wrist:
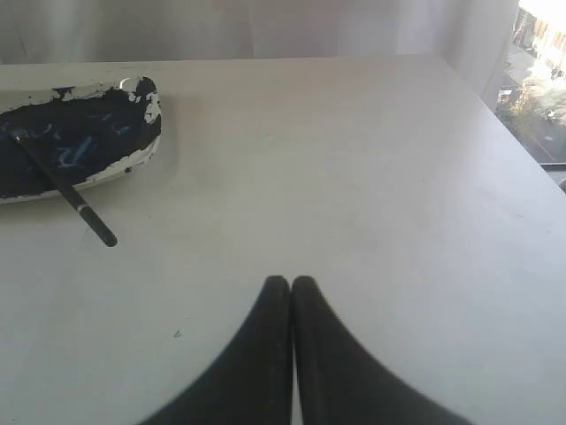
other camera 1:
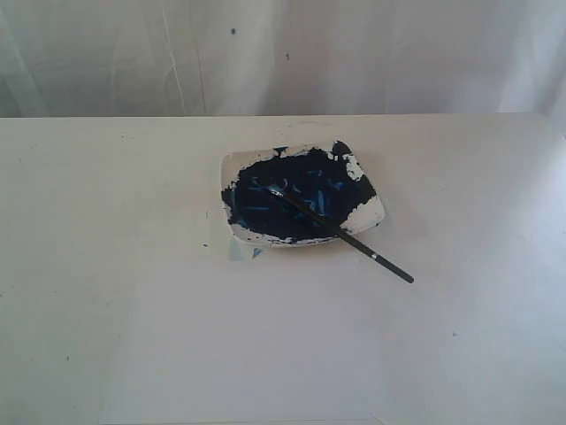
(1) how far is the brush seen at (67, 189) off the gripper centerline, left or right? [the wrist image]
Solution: left: 7.6in
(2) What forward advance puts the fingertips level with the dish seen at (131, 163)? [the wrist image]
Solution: 12.1in
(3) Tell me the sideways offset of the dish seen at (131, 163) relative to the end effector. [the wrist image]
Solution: left: 5.6in
